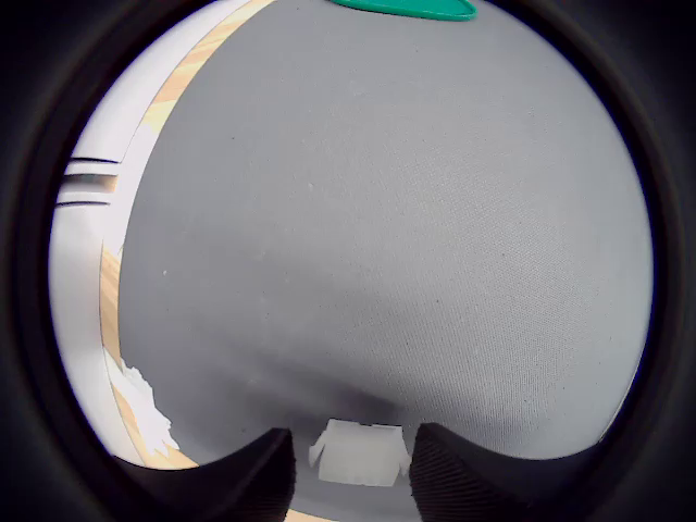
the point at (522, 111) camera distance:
7.4 cm
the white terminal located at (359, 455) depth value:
7.1 cm
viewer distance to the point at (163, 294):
9.2 cm
